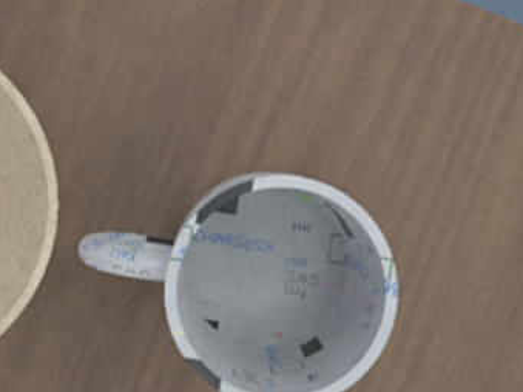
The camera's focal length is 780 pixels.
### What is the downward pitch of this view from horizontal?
84 deg.

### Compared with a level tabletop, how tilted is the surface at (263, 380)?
90 deg.

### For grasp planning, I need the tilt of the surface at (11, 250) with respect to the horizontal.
54 deg.

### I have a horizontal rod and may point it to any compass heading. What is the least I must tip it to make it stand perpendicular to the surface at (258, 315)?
90 deg.

